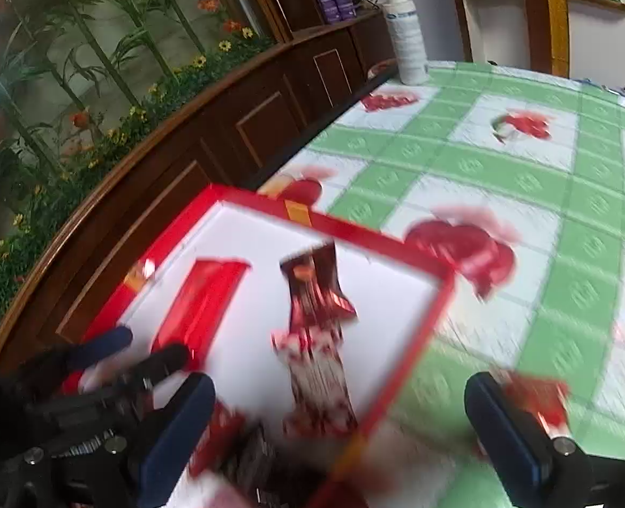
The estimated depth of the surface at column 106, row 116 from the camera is seventy-seven centimetres.
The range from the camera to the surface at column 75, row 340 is seventy-eight centimetres.
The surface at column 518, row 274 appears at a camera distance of nineteen centimetres.
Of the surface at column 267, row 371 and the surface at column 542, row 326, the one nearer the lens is the surface at column 542, row 326.
